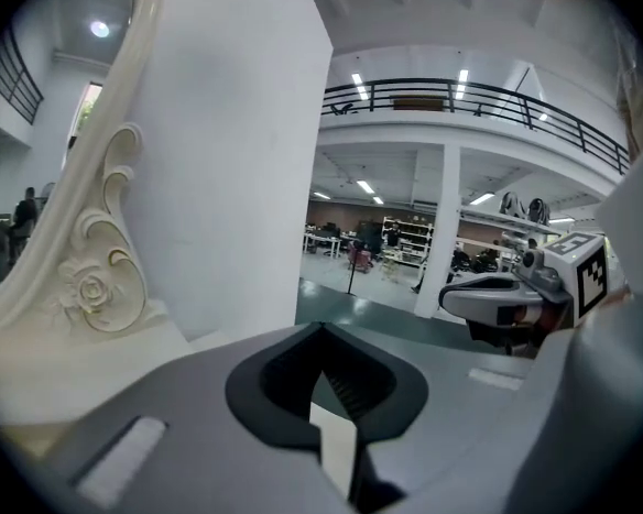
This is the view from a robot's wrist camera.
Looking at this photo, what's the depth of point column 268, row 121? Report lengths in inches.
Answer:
14.9 inches
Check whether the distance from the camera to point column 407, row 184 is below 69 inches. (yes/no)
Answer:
no
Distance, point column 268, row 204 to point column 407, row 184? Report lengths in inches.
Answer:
160.5 inches
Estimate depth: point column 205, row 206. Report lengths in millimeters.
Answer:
312 millimeters
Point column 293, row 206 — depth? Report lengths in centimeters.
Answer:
58.4 centimeters
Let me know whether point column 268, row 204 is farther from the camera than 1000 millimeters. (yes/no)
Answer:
no
